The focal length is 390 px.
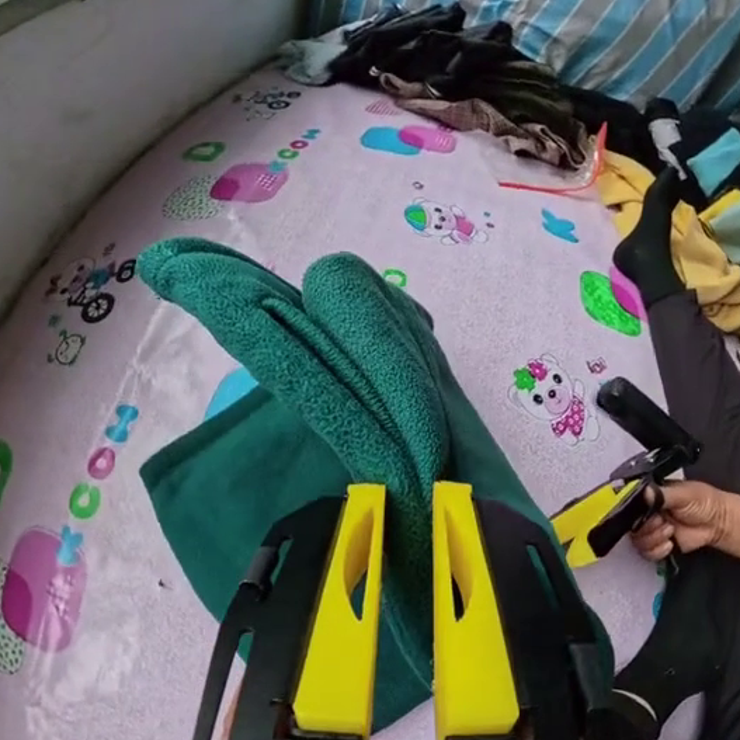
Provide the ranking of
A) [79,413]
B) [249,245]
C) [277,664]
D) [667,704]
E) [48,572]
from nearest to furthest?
[277,664] < [667,704] < [48,572] < [79,413] < [249,245]

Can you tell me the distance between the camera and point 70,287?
57.7 cm

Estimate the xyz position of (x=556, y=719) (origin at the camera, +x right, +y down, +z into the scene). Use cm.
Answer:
(3.3, 5.7, 4.4)

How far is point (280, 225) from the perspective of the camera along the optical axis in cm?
66.6

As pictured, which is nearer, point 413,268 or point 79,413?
point 79,413

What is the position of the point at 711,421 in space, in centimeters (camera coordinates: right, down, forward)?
(53.3, 4.0, 48.2)

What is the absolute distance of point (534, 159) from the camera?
918 mm

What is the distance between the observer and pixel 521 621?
6.6 cm

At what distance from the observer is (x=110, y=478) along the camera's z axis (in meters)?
0.420

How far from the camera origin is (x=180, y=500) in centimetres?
39.4

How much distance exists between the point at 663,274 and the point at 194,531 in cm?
88.2

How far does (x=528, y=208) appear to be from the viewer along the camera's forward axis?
793mm

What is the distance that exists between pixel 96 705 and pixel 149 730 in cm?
7.5

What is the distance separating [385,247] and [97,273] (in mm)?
481

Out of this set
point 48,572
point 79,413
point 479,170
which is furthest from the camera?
point 479,170

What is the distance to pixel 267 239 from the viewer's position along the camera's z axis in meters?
0.645

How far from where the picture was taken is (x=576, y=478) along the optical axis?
477 millimetres

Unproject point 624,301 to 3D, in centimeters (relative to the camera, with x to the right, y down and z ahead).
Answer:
(48.5, -16.4, 69.1)

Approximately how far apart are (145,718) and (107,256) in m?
0.698

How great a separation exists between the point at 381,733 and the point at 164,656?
0.255m

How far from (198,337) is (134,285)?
0.174 metres

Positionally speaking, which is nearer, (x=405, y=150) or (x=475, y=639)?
(x=475, y=639)

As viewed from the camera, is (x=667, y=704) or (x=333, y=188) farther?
(x=333, y=188)
